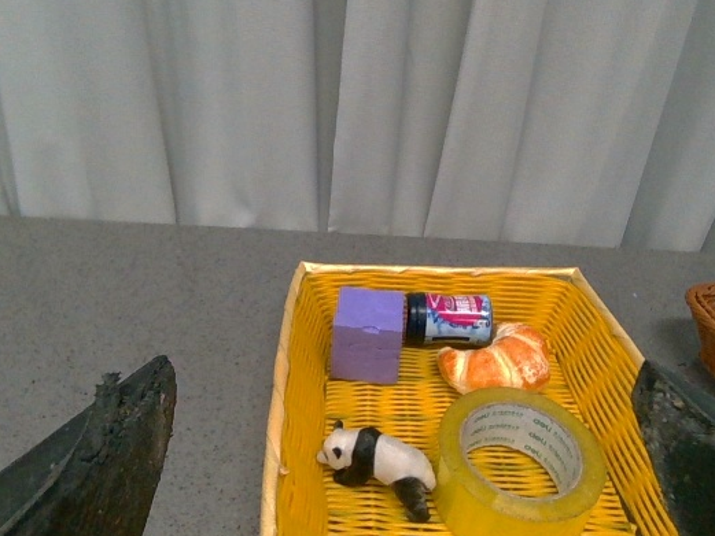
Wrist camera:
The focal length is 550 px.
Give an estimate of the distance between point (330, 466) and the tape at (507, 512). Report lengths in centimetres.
13.2 centimetres.

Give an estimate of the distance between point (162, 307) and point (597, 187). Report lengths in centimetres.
53.1 centimetres.

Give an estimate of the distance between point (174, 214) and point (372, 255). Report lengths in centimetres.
26.1 centimetres.

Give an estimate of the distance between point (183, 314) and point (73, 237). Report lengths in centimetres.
22.1 centimetres.

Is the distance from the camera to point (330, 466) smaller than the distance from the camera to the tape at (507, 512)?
No.

